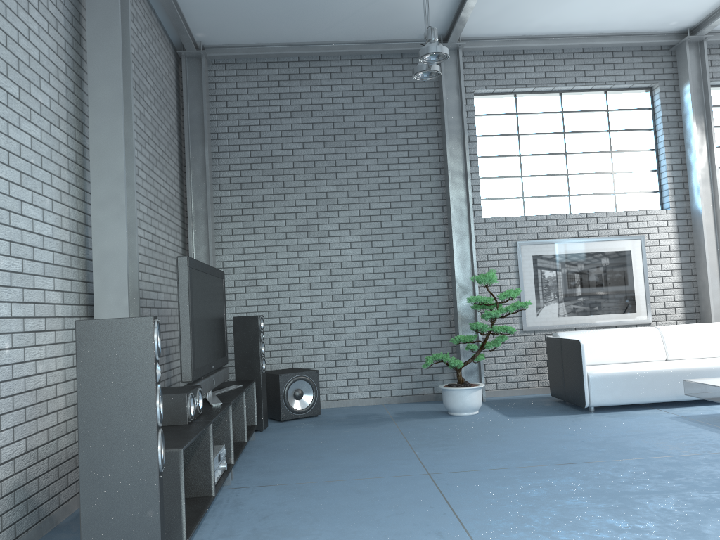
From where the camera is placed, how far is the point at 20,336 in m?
2.99

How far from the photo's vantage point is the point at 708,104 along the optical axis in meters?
7.02

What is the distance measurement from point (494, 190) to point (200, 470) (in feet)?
16.7

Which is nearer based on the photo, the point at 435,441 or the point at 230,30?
the point at 435,441

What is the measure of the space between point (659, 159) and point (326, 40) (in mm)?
4120

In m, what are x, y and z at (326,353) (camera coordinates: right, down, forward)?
(-0.37, 0.91, 6.84)

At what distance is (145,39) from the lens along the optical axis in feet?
18.2

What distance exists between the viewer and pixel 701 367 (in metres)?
5.66

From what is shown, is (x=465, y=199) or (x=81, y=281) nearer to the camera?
(x=81, y=281)

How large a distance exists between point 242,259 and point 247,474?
125 inches

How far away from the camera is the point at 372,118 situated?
7.06 meters

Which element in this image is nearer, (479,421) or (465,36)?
(479,421)

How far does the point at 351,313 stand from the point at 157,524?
16.1 feet

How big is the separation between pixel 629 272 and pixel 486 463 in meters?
3.98

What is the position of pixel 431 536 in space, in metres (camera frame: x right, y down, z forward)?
(0.32, 1.19, 2.79)

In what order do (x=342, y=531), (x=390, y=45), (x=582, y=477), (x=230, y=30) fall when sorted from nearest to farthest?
(x=342, y=531) → (x=582, y=477) → (x=230, y=30) → (x=390, y=45)

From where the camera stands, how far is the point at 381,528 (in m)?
2.94

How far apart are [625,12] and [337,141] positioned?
3320 mm

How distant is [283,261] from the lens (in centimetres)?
689

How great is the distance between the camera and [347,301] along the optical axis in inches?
271

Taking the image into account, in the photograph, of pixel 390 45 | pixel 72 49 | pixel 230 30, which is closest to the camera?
pixel 72 49

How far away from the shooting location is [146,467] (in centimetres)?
203

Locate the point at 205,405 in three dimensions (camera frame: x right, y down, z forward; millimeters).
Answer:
(-960, 842, 3877)
